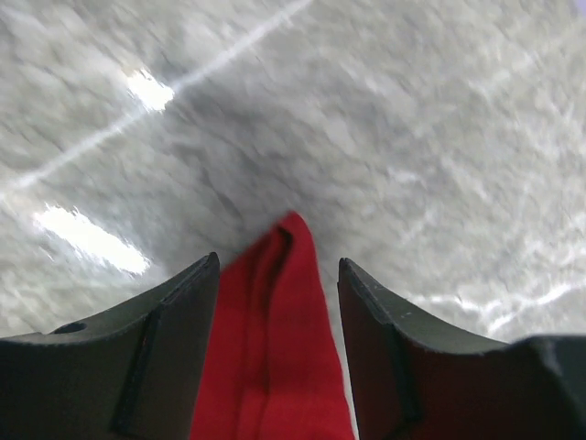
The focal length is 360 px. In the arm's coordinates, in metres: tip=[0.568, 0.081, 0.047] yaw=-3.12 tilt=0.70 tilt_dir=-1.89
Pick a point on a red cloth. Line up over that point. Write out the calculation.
Red cloth: pixel (273, 385)
Spot straight below the gripper: (265, 246)
Error right in the image ≈ 0.003 m
Error up in the image ≈ -0.078 m
Image right, in the arm's axes = (cos(yaw), sin(yaw)) = (cos(-3.12), sin(-3.12)) = (-1.000, -0.022)
Image up, in the arm's axes = (-sin(yaw), cos(yaw)) = (0.022, -1.000)
Move = error right × image right + error up × image up = 0.003 × (-1.000, -0.022) + (-0.078) × (0.022, -1.000) = (-0.005, 0.078) m
New position = tip + move = (0.568, 0.081) + (-0.005, 0.078) = (0.563, 0.159) m
Distance to move = √((-0.005)² + 0.078²) = 0.078 m
Lined up already (within 0.02 m)? 0.078 ≥ 0.02, so no
